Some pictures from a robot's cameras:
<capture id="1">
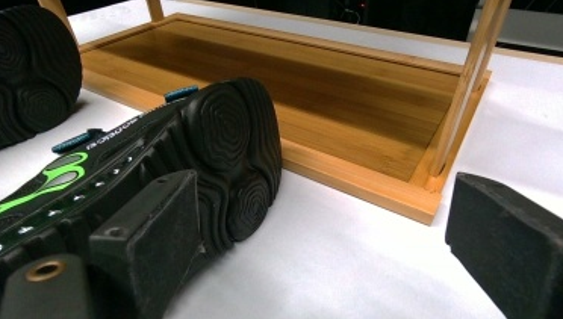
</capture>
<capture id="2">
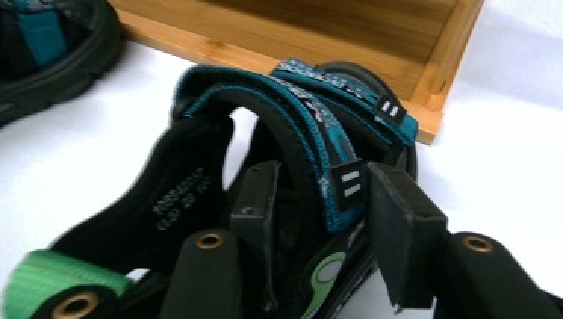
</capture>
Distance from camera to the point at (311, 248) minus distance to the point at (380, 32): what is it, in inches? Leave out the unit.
-6.5
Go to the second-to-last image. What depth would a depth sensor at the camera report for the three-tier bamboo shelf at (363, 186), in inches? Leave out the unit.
8.1
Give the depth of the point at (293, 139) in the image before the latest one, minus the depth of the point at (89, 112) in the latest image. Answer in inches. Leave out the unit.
1.5
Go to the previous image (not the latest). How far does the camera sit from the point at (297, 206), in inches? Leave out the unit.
8.2
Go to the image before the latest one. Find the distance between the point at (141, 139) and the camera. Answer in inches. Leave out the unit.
5.4
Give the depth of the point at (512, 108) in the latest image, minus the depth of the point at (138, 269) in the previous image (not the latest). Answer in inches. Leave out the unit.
5.6
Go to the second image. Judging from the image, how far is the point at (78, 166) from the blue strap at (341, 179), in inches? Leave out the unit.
6.6
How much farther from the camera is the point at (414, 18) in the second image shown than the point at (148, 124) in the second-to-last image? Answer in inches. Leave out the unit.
4.5
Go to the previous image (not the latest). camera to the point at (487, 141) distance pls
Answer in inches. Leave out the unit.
9.8
